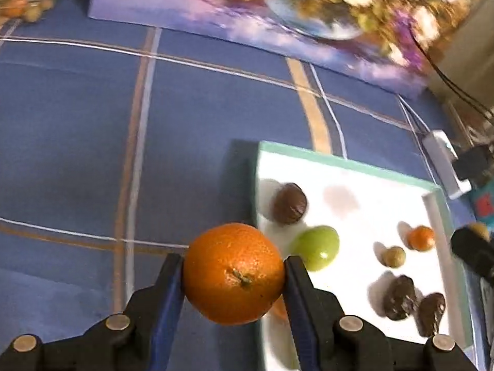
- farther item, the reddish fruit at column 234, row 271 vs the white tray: the white tray
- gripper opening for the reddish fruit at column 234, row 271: 36 millimetres
